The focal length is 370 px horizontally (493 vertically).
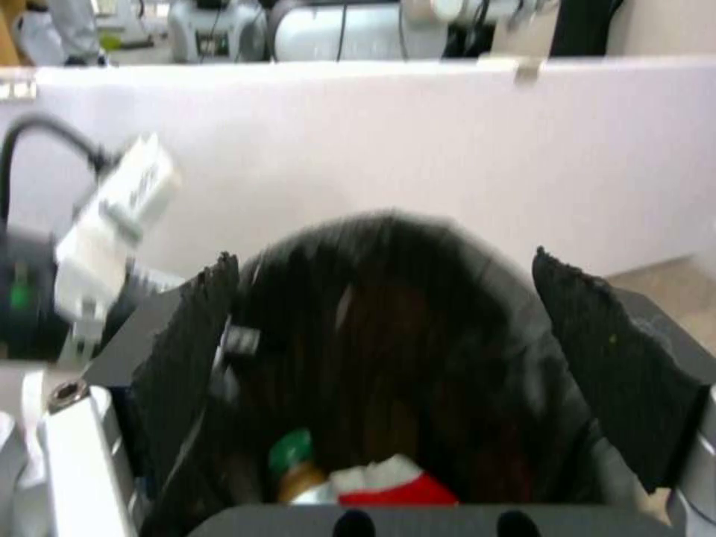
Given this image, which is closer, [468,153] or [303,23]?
[468,153]

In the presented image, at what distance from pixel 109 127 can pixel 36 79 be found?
6.9 centimetres

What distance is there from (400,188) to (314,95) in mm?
185

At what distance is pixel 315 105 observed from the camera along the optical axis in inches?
19.63

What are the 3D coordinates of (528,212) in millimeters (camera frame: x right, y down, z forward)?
(338, -82, 723)

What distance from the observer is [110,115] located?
1.395 ft

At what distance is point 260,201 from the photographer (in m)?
0.533

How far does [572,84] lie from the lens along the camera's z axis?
0.625 metres

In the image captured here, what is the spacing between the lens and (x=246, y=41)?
7.107 ft

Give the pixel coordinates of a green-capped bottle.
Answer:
(294, 459)

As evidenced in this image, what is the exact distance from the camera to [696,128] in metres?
0.786

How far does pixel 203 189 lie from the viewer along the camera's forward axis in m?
0.496

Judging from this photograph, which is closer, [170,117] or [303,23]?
[170,117]

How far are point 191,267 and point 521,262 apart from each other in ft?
2.102

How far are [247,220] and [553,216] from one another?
611 millimetres

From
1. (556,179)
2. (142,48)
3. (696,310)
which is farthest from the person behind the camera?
(142,48)

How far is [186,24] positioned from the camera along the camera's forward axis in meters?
2.070

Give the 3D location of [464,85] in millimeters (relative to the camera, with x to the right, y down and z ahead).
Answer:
(162, -211, 559)
